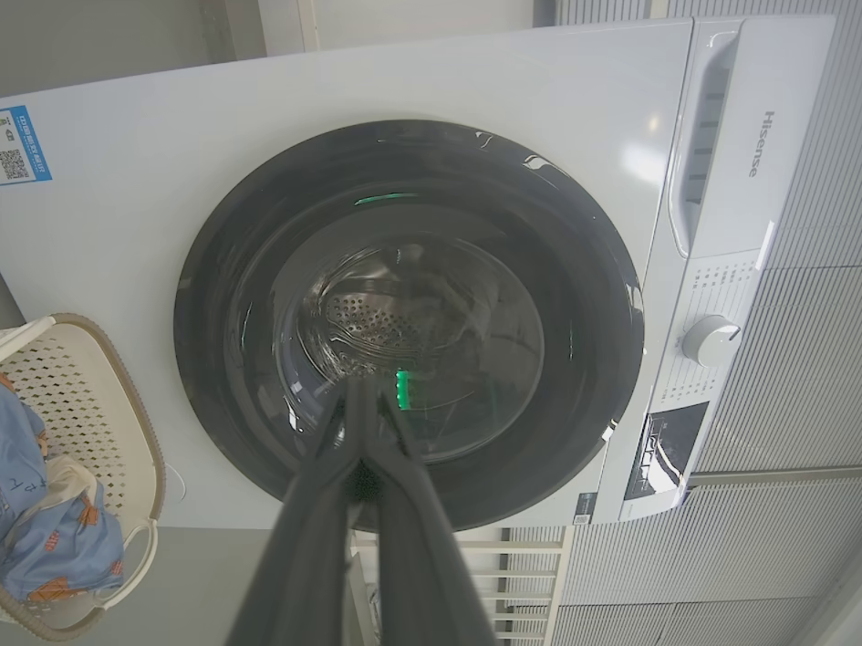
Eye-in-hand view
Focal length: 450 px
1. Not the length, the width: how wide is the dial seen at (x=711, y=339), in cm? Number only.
5.1
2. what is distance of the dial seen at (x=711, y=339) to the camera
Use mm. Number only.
468
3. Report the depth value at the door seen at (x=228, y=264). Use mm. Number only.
434
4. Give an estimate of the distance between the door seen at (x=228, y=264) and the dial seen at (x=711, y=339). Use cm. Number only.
50.4
